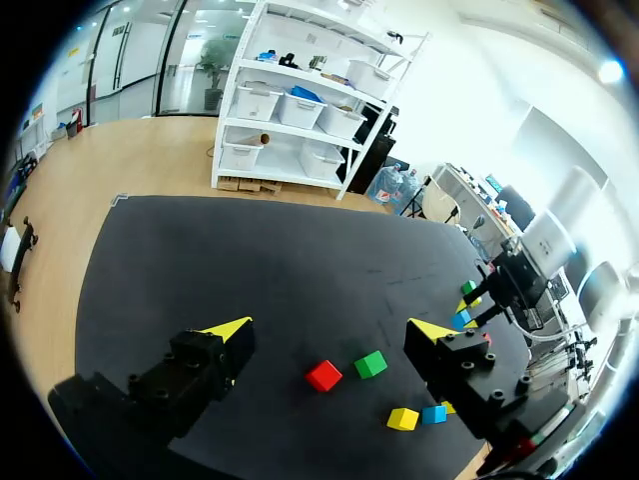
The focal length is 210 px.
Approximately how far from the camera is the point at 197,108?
1987 millimetres

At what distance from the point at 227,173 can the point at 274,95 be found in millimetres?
650

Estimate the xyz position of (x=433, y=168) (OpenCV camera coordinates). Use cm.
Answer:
(161.4, -116.9, 280.6)

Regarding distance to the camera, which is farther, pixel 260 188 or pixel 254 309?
pixel 260 188

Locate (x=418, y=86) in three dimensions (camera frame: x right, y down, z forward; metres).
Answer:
(1.057, -1.857, 1.789)

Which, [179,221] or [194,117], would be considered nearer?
[179,221]

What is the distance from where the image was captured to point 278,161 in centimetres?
161.0

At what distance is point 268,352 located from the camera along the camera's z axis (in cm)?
23.5

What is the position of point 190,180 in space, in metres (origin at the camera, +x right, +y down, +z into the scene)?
(-1.082, -0.498, 1.326)

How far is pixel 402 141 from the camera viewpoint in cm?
236.2

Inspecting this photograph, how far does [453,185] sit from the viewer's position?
2.833 m

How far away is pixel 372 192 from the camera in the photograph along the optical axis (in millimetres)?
2134

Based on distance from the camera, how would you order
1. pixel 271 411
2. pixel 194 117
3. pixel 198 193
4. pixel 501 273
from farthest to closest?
1. pixel 194 117
2. pixel 198 193
3. pixel 501 273
4. pixel 271 411

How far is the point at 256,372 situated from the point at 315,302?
14.0 centimetres

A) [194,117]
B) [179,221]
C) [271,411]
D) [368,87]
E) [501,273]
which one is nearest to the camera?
[271,411]

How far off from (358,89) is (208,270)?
1439 mm

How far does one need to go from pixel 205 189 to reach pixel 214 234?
1.312m

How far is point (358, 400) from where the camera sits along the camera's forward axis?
0.231 m

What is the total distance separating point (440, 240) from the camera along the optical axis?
0.646 metres

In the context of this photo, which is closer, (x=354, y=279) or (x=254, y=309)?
(x=254, y=309)

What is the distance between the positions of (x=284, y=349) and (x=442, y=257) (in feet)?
1.743

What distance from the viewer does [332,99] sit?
152.2 cm

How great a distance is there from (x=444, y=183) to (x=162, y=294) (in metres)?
3.461
